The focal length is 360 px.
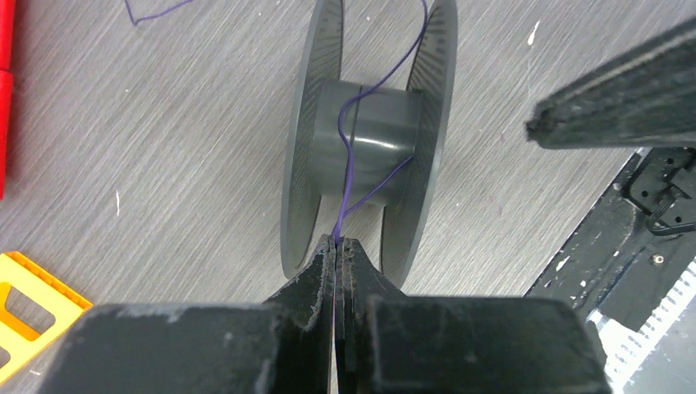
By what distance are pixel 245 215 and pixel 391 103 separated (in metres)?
0.21

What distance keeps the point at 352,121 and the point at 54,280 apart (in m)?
0.35

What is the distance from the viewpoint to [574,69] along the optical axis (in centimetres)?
34.9

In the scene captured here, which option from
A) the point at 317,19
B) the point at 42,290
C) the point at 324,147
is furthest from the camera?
the point at 42,290

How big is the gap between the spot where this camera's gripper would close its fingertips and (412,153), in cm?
7.2

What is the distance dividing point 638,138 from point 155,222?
0.38 meters

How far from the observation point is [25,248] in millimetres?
350

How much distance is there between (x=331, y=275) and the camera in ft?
0.32

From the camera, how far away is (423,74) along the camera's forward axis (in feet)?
0.66

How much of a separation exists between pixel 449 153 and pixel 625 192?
17.8 centimetres

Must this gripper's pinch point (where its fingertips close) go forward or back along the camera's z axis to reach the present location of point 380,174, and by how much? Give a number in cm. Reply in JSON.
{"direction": "forward", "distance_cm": 5.2}

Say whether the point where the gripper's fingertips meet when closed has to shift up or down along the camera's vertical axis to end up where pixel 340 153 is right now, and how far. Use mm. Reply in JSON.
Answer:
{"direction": "up", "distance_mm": 43}

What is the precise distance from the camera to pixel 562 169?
34.8 centimetres

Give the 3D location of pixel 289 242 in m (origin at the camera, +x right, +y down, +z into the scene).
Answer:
(-0.030, 0.023, 0.184)

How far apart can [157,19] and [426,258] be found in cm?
35.9

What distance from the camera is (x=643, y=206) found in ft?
1.11

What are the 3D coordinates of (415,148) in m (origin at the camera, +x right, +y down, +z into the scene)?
(0.036, -0.026, 0.191)

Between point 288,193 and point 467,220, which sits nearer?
point 288,193

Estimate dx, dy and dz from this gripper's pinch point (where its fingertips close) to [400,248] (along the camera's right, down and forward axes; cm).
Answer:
(3.1, 0.9, 4.3)

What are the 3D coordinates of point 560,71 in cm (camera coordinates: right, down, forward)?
(21.1, -12.5, 34.9)

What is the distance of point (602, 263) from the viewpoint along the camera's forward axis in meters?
0.35

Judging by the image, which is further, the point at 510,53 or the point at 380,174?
the point at 510,53

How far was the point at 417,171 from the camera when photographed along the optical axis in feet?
0.58

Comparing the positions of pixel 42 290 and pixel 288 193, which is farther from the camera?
pixel 42 290

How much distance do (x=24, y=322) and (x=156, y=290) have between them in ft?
0.44

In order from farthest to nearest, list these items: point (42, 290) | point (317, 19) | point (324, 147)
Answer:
point (42, 290)
point (324, 147)
point (317, 19)

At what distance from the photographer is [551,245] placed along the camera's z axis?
0.35 metres
